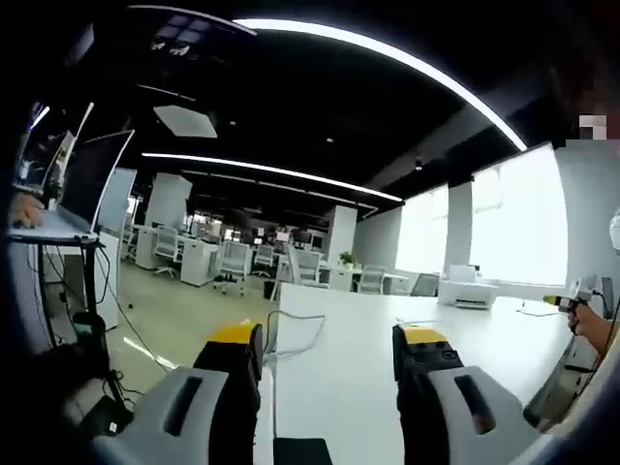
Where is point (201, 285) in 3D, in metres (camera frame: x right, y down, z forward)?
(-2.130, 0.932, 3.018)

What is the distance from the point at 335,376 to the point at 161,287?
3.106 metres

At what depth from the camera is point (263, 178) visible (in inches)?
205.26

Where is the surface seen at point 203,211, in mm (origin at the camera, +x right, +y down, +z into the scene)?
(-3501, -592, 5198)

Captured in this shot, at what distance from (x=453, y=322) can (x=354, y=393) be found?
695mm

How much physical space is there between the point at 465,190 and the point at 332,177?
2880 millimetres

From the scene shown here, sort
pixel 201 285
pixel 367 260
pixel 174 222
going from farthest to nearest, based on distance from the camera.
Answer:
1. pixel 367 260
2. pixel 174 222
3. pixel 201 285

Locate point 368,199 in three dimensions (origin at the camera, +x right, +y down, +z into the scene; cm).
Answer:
(126.5, -92.9, 562.5)

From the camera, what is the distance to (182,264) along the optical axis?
2796mm

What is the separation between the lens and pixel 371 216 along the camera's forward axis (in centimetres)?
678.9

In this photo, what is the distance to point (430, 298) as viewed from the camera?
132.3 cm

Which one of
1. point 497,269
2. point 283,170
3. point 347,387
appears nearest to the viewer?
point 347,387

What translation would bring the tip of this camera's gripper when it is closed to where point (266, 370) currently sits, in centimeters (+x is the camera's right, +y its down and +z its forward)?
(-8.3, 15.8, 12.2)

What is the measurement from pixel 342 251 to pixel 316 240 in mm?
853

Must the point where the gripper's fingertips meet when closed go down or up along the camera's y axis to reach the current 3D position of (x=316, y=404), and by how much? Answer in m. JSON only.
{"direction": "down", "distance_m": 0.181}

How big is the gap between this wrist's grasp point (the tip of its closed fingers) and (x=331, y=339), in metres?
0.399

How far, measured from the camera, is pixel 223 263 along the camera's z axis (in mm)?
3067

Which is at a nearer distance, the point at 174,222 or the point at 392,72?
the point at 392,72

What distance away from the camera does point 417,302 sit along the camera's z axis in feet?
3.710

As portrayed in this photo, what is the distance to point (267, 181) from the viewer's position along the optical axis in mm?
5286

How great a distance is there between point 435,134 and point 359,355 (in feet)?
9.469

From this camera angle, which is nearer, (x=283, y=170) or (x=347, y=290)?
(x=347, y=290)

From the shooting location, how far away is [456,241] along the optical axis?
2961 millimetres

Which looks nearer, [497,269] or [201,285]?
[497,269]

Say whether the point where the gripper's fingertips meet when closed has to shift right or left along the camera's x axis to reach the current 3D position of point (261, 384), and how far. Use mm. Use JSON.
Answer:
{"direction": "left", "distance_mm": 83}

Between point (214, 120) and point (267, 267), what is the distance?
4.154m

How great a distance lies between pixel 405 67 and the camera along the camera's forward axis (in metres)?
1.395
